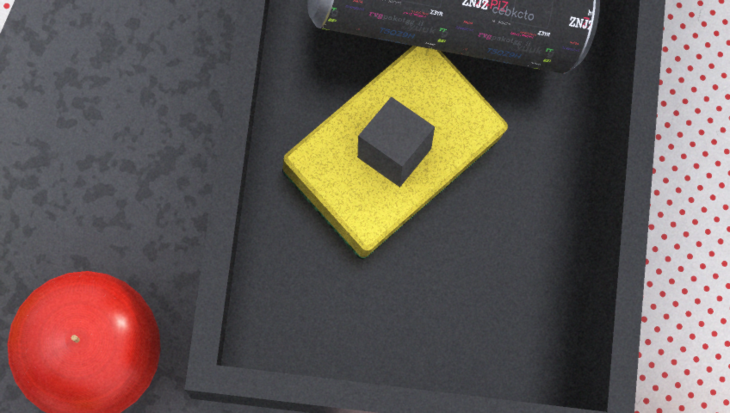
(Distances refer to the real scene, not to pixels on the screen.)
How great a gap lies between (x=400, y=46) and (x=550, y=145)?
0.093 m

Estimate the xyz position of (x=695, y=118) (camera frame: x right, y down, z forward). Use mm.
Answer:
(174, -46, 740)

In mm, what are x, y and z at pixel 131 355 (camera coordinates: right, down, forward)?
(-105, 67, 637)

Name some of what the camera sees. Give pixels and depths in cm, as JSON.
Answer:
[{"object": "block", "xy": [395, 141], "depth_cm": 65.8}]

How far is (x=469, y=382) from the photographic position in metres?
0.701

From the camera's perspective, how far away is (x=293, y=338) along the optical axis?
69.8 cm

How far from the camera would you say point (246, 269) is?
702 mm

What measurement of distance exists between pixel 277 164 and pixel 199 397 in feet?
0.408

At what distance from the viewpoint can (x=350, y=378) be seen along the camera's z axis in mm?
697

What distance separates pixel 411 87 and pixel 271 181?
85 mm

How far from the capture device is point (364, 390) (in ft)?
2.048

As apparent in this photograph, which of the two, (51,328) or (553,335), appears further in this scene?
(553,335)

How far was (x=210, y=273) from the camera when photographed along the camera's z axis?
628 mm

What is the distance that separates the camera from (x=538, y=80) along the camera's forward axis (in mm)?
733

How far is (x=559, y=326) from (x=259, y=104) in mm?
189

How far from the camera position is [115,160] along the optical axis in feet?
2.330

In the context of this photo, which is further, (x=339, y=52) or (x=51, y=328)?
(x=339, y=52)
